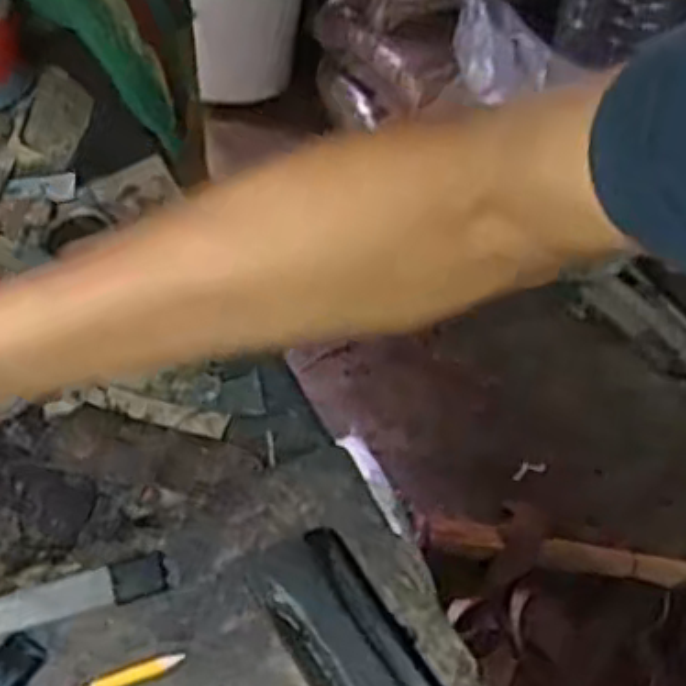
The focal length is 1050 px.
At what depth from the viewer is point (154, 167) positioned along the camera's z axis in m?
0.768

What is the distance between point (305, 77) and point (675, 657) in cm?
124.7

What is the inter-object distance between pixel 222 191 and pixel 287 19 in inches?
64.89

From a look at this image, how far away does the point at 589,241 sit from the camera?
0.346 m

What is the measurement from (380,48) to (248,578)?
4.503ft

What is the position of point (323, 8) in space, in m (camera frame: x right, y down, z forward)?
(-0.038, -0.647, 2.005)

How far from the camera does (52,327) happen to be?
38.5 cm

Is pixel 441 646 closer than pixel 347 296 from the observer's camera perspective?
No

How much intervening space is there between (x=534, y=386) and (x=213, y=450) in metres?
0.978

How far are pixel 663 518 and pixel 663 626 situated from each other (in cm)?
17.1

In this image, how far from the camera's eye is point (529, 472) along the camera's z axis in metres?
1.595

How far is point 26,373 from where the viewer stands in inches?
15.44

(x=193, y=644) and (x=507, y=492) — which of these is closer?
(x=193, y=644)

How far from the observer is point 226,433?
2.130 feet

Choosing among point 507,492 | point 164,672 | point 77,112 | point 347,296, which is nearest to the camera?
point 347,296

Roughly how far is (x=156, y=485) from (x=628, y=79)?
405 millimetres

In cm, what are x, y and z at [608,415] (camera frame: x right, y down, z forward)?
(37.7, 10.2, 155.7)

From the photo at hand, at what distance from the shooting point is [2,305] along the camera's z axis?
0.383 meters

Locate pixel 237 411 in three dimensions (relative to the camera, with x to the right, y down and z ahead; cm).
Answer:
(-6.7, 4.3, 65.8)

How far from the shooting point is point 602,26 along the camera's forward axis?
157.7 centimetres

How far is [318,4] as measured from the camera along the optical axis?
204.2 centimetres

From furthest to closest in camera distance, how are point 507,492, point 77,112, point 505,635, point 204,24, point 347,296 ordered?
point 204,24, point 507,492, point 505,635, point 77,112, point 347,296

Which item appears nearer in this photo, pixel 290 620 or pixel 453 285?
pixel 453 285
